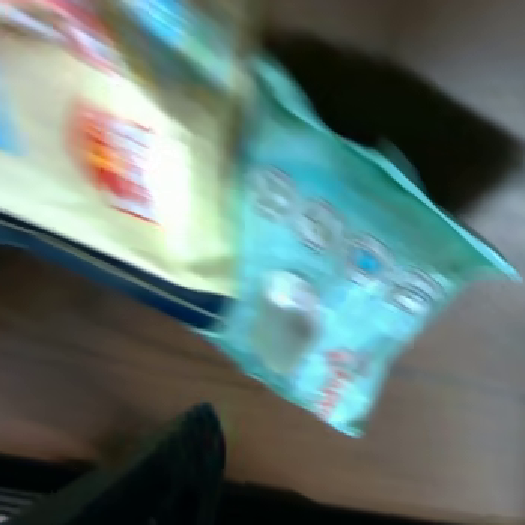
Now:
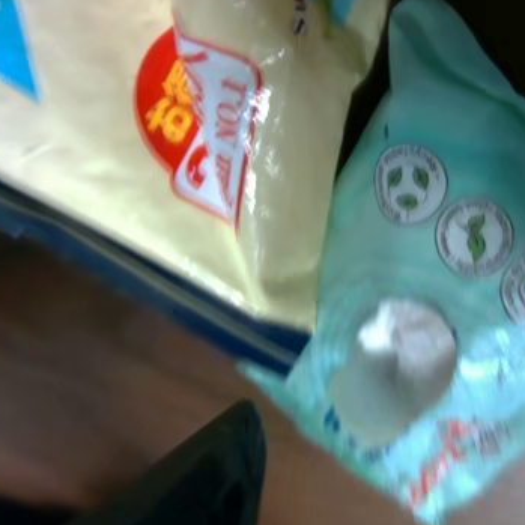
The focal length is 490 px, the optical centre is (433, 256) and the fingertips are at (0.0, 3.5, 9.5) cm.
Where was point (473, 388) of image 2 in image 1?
[338, 327]
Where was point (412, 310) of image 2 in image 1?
[291, 278]
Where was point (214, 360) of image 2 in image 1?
[175, 326]
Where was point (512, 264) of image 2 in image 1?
[343, 242]
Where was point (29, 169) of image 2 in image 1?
[11, 200]
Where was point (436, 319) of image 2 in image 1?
[305, 283]
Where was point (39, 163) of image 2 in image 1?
[18, 196]
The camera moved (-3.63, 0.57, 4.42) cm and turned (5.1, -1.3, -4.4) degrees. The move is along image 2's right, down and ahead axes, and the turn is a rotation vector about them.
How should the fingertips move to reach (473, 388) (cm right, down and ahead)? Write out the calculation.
Match in image 1: (338, 327)
Lens distortion: small
Without the rotation = (338, 327) rotated by (-5.1, 1.3, 4.4) degrees = (341, 365)
Parallax in x = 341 - 473 = -132 px
Pixels from centre = 341 - 433 = -92 px
Depth = (focal length * move right - pixels from centre * move ahead) / parallax = (490 * (-3.63) - (-92) * 4.42) / (-132) = (-1778.7 - (-406.64)) / (-132) = -1372.06 / (-132) = 10.4 cm
Right of the camera = (x - centre x) * depth / focal length = (473 - 433) * 10.4 / 490 = 0.8 cm
Down from the camera = (y - centre y) * depth / focal length = (388 - 256) * 10.4 / 490 = 2.8 cm
From the fingertips = (right, down, depth) - fingertips = (0.8, 2.8, 10.4) - (0.0, 3.5, 9.5) = (0.8, -0.7, 0.9) cm
If I closed now, would that point be between the fingertips? maybe
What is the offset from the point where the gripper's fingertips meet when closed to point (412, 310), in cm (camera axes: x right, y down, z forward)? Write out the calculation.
Match in image 1: (291, 278)
Lens distortion: small
Without the rotation = (291, 278) rotated by (-5.1, 1.3, 4.4) degrees = (299, 311)
Parallax in x = 299 - 412 = -113 px
Pixels from centre = 299 - 433 = -134 px
Depth = (focal length * move right - pixels from centre * move ahead) / parallax = (490 * (-3.63) - (-134) * 4.42) / (-113) = (-1778.7 - (-592.28)) / (-113) = -1186.42 / (-113) = 10.5 cm
Right of the camera = (x - centre x) * depth / focal length = (412 - 433) * 10.5 / 490 = -0.5 cm
Down from the camera = (y - centre y) * depth / focal length = (310 - 256) * 10.5 / 490 = 1.2 cm
From the fingertips = (right, down, depth) - fingertips = (-0.5, 1.2, 10.5) - (0.0, 3.5, 9.5) = (-0.5, -2.3, 1.0) cm
If I closed now, would that point be between the fingertips? no
